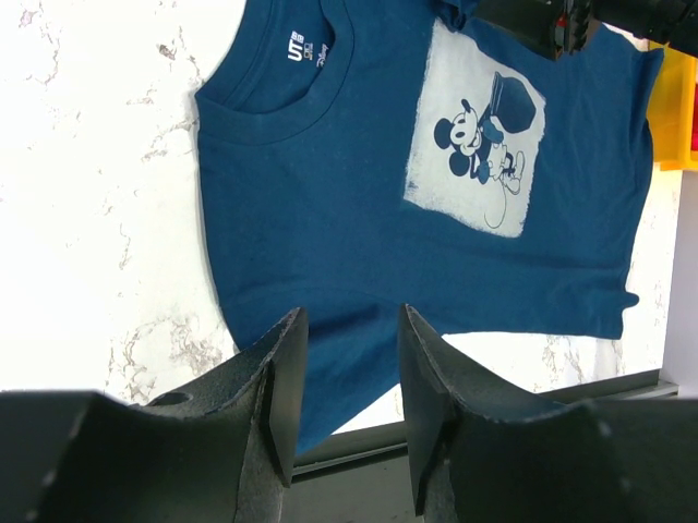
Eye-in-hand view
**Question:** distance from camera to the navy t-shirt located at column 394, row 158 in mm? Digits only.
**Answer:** 382

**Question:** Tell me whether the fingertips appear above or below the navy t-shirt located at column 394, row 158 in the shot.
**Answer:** below

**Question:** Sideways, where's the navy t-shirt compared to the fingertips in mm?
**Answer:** right 37

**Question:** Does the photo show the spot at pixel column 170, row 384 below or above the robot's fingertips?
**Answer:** below

